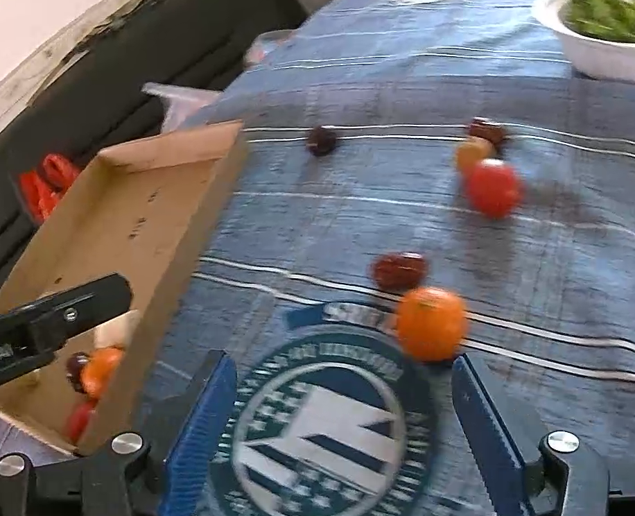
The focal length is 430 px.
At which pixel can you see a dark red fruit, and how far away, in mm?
[399,270], 220 mm

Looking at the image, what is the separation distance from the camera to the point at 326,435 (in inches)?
7.48

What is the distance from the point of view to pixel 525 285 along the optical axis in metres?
0.197

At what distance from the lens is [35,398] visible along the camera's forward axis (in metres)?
0.273

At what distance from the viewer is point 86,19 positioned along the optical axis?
109.9 centimetres

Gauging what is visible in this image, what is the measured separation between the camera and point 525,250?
0.688 feet

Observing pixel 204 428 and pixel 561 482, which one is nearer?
pixel 561 482

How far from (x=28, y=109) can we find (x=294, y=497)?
1318 millimetres

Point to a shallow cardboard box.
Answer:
[164, 201]

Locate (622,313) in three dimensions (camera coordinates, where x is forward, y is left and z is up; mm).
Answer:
(162, -142, -27)

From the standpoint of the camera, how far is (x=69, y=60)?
1099 millimetres

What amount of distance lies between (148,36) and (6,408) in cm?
112.8

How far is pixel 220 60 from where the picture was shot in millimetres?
1155

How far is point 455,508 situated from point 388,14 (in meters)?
0.562

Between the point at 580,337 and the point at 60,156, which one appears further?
the point at 60,156

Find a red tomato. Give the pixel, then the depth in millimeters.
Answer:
(493,186), 221 millimeters

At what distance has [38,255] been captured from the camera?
36.5 cm

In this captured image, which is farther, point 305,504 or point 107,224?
point 107,224

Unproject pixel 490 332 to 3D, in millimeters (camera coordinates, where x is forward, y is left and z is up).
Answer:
(190, -82, -36)

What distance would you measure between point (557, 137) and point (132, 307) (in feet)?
1.075

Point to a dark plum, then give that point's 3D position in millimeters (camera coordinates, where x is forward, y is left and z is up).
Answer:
(322, 139), at (330, -4, 94)
